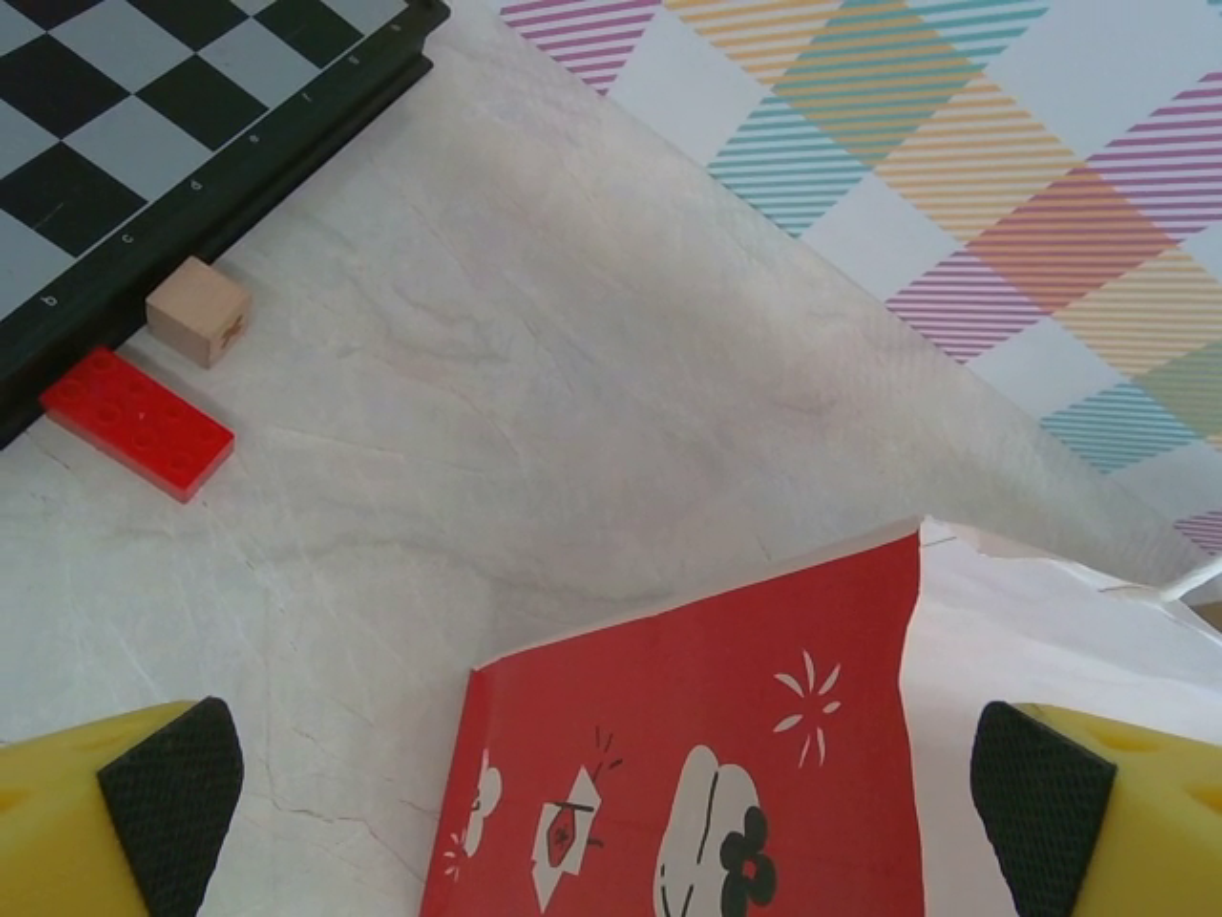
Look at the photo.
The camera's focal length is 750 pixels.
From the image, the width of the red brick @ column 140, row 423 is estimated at 34mm.
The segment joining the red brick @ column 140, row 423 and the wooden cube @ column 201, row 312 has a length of 53mm.
